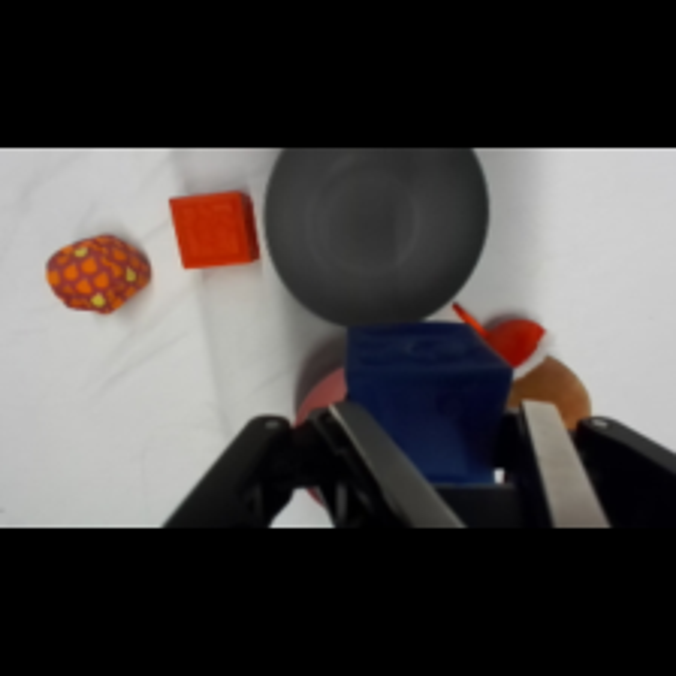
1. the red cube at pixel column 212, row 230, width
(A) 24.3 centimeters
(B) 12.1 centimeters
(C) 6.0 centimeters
(C)
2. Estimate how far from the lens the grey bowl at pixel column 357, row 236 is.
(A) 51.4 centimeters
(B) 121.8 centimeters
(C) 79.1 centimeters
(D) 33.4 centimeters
(D)
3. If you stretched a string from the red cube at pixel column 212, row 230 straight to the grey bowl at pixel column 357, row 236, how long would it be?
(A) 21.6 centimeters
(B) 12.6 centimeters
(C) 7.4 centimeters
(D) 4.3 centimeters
(B)
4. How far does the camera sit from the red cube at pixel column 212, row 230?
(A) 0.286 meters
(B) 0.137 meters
(A)
